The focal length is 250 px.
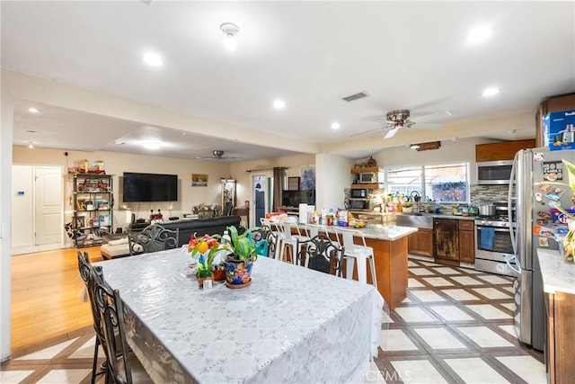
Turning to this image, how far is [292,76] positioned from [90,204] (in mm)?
6639

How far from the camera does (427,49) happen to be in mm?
1931

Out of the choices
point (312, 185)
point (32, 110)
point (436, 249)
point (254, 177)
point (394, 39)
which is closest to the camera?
point (394, 39)

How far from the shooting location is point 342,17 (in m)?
1.58

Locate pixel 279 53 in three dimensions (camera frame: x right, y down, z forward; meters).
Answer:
(-0.06, -1.09, 1.98)

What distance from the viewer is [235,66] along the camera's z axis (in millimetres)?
2172

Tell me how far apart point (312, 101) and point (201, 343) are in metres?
2.73

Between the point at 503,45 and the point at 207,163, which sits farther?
the point at 207,163

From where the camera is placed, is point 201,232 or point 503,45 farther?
point 201,232

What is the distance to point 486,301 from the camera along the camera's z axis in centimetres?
309

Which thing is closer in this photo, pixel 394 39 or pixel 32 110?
pixel 394 39

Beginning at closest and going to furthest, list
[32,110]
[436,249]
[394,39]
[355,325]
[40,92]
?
[355,325]
[394,39]
[40,92]
[32,110]
[436,249]

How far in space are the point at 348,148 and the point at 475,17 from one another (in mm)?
3723

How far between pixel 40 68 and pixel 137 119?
910 millimetres

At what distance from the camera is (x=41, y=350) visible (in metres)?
2.23

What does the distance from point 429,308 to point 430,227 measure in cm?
226

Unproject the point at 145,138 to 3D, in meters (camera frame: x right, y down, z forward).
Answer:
(-2.92, -1.09, 5.16)

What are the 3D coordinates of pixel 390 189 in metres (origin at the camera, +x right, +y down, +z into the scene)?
(2.53, -0.07, 6.14)

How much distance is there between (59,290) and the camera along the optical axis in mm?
3553

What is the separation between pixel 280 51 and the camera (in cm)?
195

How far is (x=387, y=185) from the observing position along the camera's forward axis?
6.18 meters

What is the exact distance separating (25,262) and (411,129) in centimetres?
781

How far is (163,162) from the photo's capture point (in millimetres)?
7887
